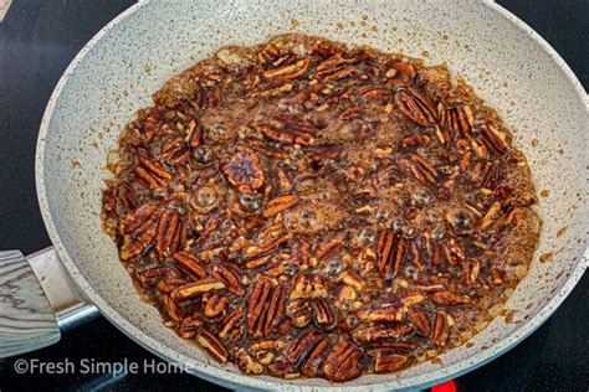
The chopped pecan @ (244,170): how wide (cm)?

roughly 2.0 centimeters

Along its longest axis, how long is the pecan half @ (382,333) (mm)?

Roughly 30 millimeters.

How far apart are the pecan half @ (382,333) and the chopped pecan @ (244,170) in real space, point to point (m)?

0.121 meters or so.

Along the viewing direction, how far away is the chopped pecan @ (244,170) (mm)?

579 millimeters, roughly.

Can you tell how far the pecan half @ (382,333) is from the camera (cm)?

Depth: 52.9 centimeters.

